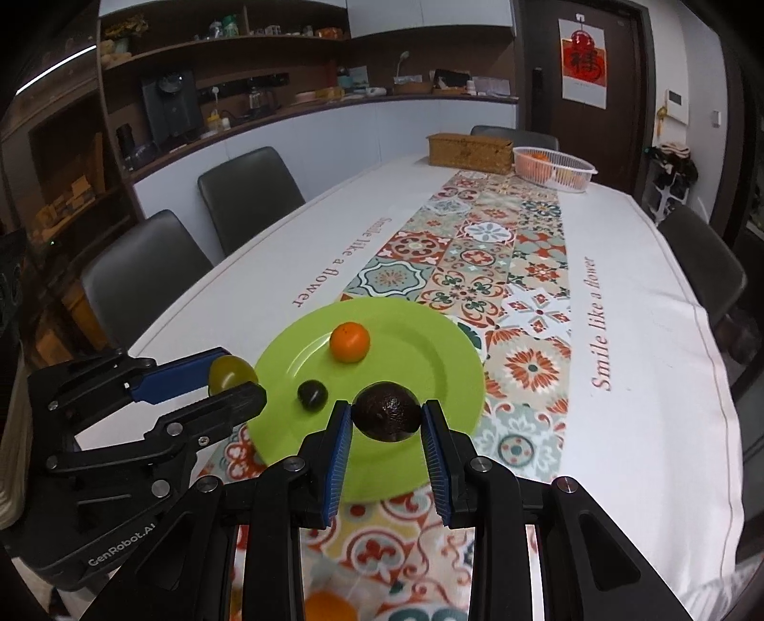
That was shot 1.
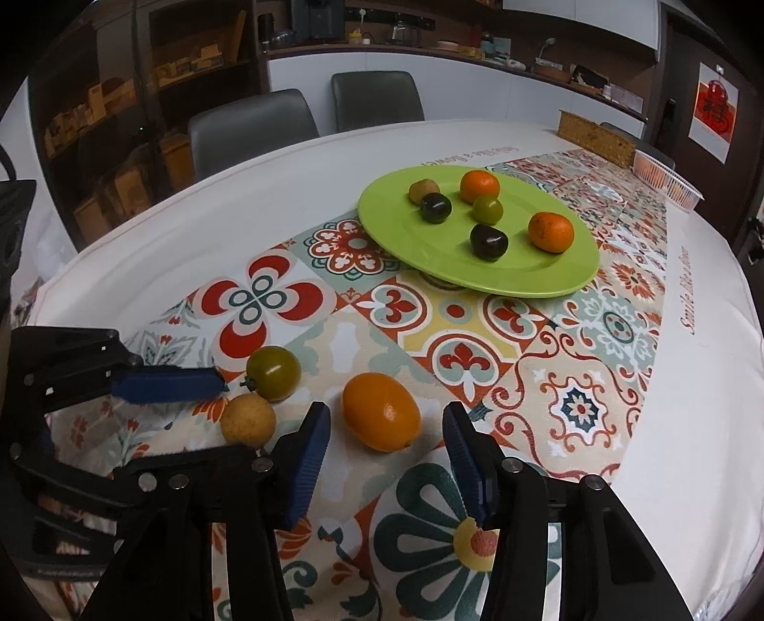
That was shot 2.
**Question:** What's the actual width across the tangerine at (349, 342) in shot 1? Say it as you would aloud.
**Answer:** Forty millimetres

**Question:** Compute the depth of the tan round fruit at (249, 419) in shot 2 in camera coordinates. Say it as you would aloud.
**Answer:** One hundred thirteen millimetres

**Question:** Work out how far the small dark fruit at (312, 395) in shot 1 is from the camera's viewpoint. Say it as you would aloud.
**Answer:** Two hundred forty-one millimetres

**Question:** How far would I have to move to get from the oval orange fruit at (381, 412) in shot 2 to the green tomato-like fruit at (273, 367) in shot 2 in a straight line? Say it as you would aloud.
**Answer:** Fifty-five millimetres

